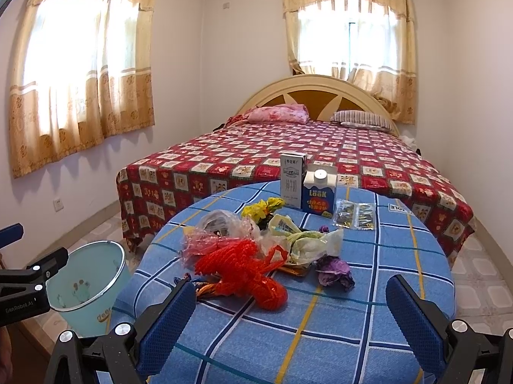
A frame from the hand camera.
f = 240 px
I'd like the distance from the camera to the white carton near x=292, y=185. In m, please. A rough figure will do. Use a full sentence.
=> The depth of the white carton near x=292, y=185 is 0.55 m.
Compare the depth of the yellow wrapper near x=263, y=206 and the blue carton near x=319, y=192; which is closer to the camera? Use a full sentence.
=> From the camera's viewpoint, the closer of the yellow wrapper near x=263, y=206 and the blue carton near x=319, y=192 is the yellow wrapper.
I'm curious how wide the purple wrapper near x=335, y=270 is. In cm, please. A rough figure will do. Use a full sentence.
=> The width across the purple wrapper near x=335, y=270 works out to 6 cm.
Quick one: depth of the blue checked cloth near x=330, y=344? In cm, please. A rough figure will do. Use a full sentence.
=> The blue checked cloth near x=330, y=344 is at a depth of 24 cm.
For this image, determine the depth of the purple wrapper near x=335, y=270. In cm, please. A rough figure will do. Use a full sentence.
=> In camera coordinates, the purple wrapper near x=335, y=270 has a depth of 32 cm.
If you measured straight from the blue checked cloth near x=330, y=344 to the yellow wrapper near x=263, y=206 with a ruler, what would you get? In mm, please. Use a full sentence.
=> The straight-line distance between the blue checked cloth near x=330, y=344 and the yellow wrapper near x=263, y=206 is 276 mm.
